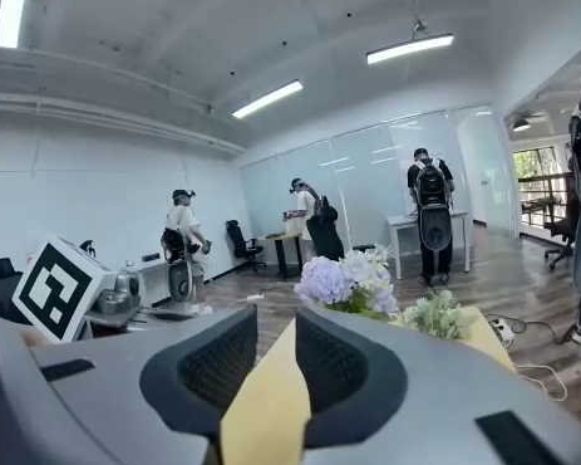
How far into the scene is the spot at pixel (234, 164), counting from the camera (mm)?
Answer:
4832 millimetres
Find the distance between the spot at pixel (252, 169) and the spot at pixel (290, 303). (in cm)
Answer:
341.4 centimetres
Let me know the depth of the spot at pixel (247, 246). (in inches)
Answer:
189.8 inches
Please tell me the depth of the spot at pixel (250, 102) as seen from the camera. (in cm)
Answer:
277.9 centimetres
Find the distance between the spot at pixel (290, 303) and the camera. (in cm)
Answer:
262.4 centimetres
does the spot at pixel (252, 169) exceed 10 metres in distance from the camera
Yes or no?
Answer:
No
